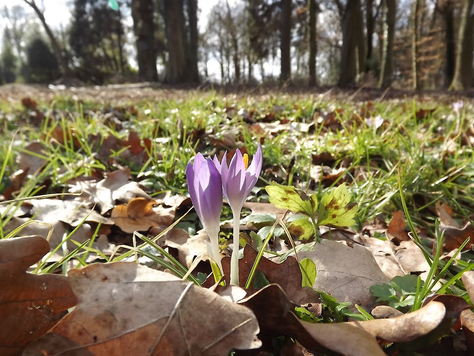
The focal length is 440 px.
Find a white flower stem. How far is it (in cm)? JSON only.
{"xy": [236, 248], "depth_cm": 28.5}
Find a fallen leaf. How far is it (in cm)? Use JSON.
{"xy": [274, 275], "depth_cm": 30.9}
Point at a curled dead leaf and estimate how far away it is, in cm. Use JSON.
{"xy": [346, 271], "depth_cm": 34.3}
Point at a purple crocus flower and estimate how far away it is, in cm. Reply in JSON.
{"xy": [238, 193], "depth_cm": 28.3}
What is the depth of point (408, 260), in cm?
39.5
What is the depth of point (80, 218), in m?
0.480
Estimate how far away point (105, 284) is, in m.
0.250
